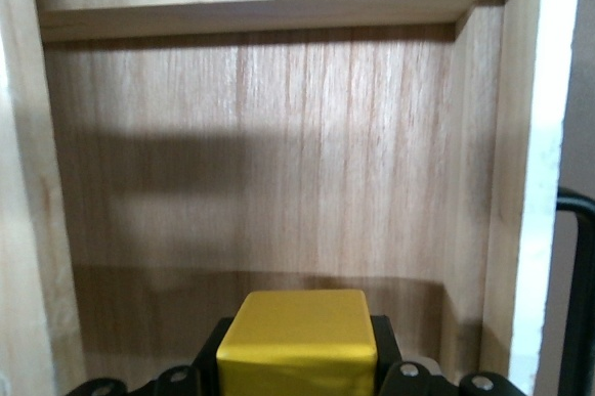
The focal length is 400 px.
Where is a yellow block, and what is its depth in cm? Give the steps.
Position in the image: (298, 363)
Edges: (217, 362), (376, 362)
Apparent size = 376 - 217 = 159 px
Actual size ≈ 4.7 cm
Depth = focal length × actual size / apparent size = 400 × 4.7 / 159 = 11.8 cm
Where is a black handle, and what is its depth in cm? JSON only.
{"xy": [586, 292], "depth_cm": 14.5}
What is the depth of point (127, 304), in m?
0.193
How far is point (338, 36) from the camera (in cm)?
15.6
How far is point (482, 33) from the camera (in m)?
0.125
